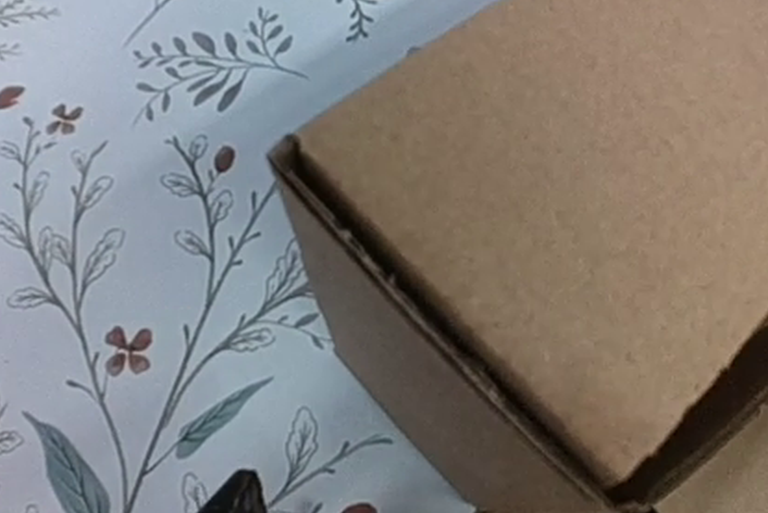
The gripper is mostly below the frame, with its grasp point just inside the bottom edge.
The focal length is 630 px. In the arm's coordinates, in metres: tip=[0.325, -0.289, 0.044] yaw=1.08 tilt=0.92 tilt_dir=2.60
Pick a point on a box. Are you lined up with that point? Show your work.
Box: pixel (643, 241)
Spot straight below the gripper: (414, 500)
Gap right in the picture ≈ 0.017 m
Gap up in the picture ≈ 0.026 m
Picture right, in the arm's axes = (cos(yaw), sin(yaw)) = (cos(1.08), sin(1.08)) = (0.471, 0.882)
Picture up, in the arm's axes = (-sin(yaw), cos(yaw)) = (-0.882, 0.471)
Move = gap right × picture right + gap up × picture up = 0.017 × (0.471, 0.882) + 0.026 × (-0.882, 0.471) = (-0.015, 0.027) m
Goal = tip + move = (0.325, -0.289) + (-0.015, 0.027) = (0.310, -0.262) m
Distance to move = √((-0.015)² + 0.027²) = 0.031 m
Lined up (within 0.02 m)? 0.031 ≥ 0.02, so no
